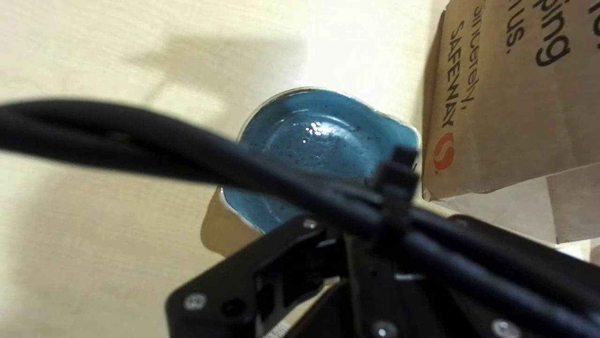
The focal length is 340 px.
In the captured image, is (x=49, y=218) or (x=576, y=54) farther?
(x=49, y=218)

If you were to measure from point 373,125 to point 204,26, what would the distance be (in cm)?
23.5

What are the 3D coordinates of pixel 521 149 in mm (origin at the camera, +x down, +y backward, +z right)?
(-17, -282, 180)

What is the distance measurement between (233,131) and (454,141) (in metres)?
0.24

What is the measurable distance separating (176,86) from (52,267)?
8.38 inches

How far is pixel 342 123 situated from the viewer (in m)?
0.40

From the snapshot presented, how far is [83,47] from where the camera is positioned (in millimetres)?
377

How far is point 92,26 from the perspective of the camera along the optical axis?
1.268ft

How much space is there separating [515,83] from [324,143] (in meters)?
0.19

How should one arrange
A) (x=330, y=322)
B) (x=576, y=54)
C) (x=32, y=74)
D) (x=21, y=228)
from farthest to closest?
1. (x=32, y=74)
2. (x=21, y=228)
3. (x=576, y=54)
4. (x=330, y=322)

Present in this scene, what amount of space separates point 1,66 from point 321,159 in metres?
0.34

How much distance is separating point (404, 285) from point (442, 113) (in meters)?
0.35

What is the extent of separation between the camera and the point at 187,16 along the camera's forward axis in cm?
41.4

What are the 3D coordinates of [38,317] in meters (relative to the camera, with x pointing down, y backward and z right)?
(0.126, -0.295, -0.226)

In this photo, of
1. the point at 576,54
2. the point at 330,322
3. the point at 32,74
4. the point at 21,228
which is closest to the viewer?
the point at 330,322

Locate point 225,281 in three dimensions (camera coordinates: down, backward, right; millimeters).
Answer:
(30, -92, -21)

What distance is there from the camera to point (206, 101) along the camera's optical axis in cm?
38.7

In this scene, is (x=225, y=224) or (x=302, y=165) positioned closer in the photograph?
(x=225, y=224)

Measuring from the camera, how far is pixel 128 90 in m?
0.37

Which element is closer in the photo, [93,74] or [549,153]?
[549,153]

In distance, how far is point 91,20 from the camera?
38.8cm

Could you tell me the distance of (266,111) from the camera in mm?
365

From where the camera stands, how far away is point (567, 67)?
0.25 m
